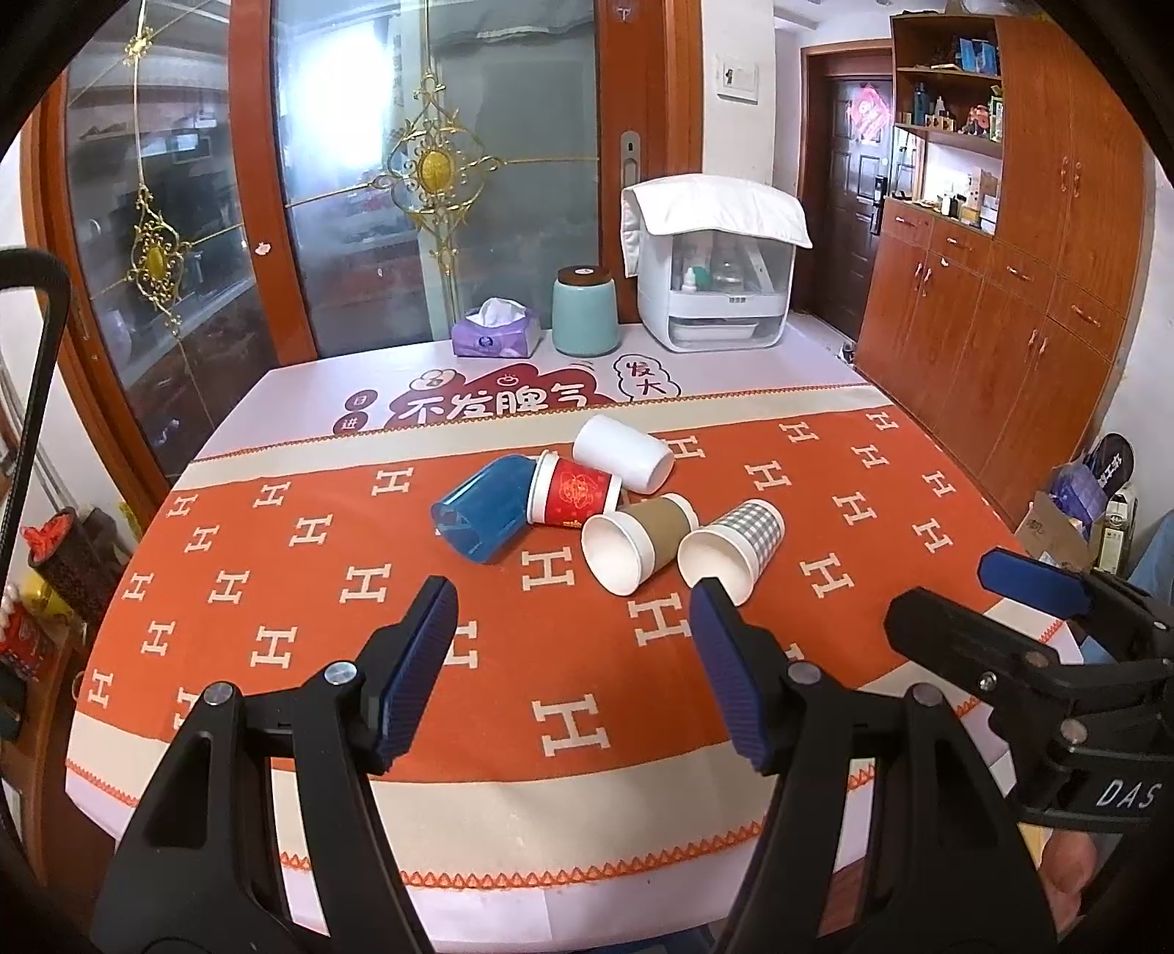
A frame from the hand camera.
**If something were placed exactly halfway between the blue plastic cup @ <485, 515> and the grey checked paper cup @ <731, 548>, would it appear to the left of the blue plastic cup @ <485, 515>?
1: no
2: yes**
1

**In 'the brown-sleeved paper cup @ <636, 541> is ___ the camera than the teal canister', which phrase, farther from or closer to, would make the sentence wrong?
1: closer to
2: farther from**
2

